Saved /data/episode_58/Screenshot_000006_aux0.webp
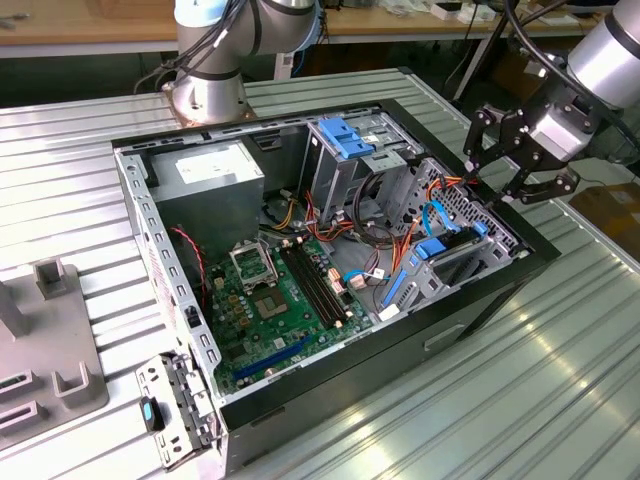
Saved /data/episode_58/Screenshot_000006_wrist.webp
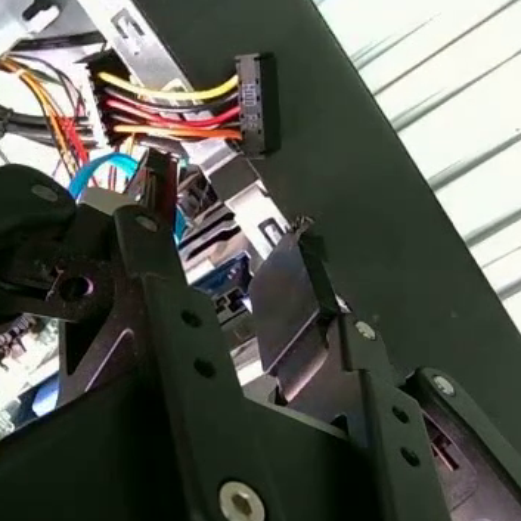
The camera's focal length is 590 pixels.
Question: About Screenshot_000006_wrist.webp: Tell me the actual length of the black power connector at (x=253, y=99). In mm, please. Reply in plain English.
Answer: I'd say 24 millimeters.

